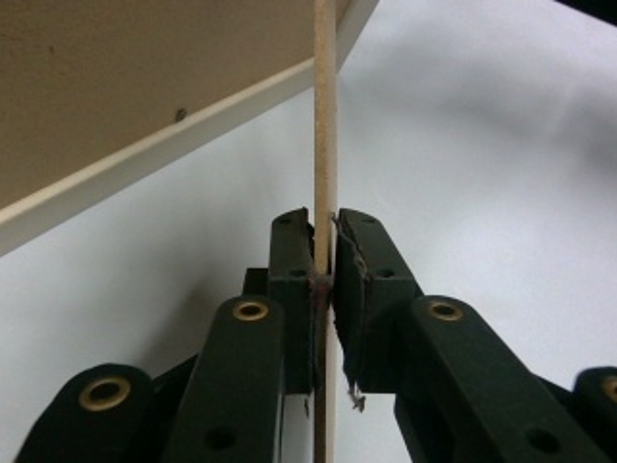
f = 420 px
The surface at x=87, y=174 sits 16 centimetres from the camera.
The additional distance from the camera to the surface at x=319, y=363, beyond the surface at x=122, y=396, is 3 centimetres.
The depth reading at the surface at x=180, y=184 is 19 centimetres.
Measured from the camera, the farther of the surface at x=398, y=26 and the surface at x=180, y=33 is the surface at x=398, y=26.
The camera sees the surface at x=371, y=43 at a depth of 30 centimetres.
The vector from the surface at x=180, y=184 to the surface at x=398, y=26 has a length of 22 centimetres.
